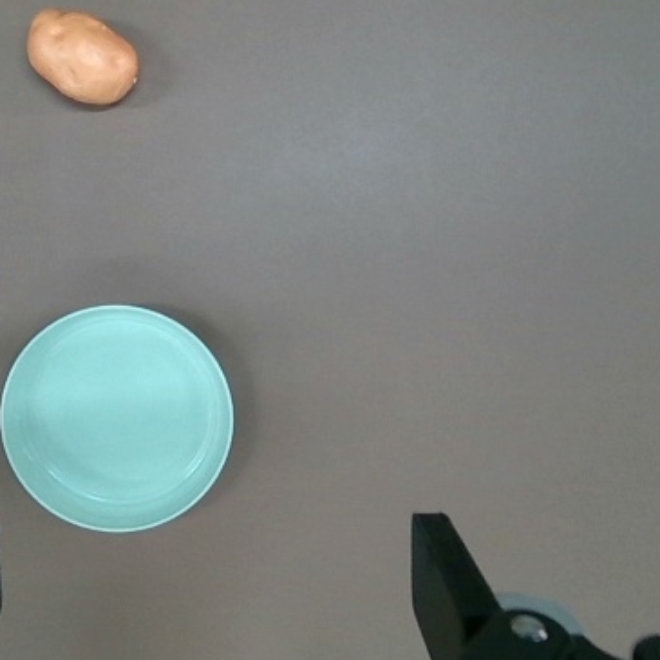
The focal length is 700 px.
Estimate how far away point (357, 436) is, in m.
0.630
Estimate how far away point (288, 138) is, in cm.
61.0
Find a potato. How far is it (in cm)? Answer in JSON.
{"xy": [82, 56], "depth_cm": 54.5}
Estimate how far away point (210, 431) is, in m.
0.614
